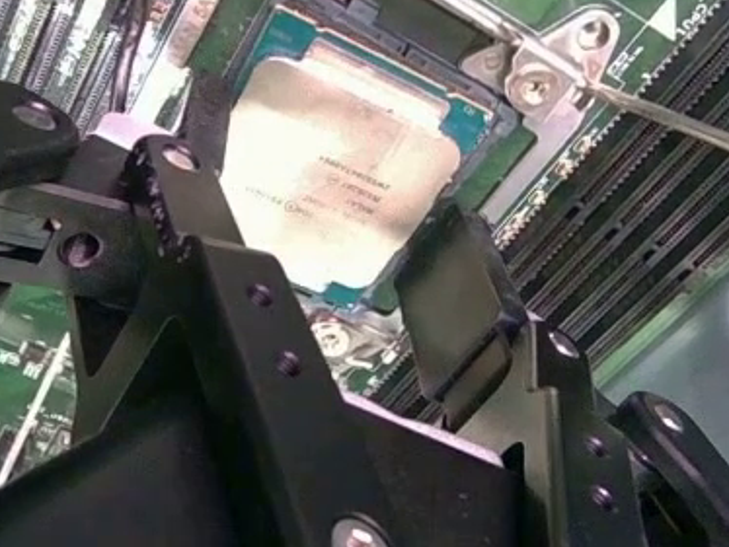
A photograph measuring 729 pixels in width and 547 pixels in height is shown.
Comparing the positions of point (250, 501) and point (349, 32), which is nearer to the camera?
point (250, 501)

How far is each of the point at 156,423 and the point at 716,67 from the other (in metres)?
0.125

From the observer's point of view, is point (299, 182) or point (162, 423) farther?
point (299, 182)

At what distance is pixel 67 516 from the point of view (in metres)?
0.061

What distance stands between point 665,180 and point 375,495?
0.117 m

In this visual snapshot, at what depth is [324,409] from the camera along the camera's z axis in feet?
0.247

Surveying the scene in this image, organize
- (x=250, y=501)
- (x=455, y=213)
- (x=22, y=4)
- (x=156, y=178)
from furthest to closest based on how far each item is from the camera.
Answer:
(x=455, y=213) → (x=22, y=4) → (x=156, y=178) → (x=250, y=501)

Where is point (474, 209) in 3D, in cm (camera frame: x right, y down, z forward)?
(2.3, -1.4, 16.3)

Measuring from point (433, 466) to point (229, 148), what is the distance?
0.253 feet

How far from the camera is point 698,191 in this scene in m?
0.164

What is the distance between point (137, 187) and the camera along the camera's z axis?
106 millimetres

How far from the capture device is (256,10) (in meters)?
0.135

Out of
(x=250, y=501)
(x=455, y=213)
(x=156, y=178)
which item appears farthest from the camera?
(x=455, y=213)

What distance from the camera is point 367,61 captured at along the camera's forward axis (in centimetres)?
13.6

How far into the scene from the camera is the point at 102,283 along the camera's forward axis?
4.16 inches

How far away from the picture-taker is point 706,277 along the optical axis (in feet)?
0.584

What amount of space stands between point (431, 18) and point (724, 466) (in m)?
0.085

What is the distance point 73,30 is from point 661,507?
122 mm

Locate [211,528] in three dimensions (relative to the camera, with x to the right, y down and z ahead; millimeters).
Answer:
(-13, 22, 68)

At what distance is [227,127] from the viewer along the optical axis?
140 millimetres

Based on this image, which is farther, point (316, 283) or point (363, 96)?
point (316, 283)

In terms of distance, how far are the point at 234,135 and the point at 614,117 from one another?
0.243ft

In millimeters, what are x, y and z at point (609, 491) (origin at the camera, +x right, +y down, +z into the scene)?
(27, 25, 92)
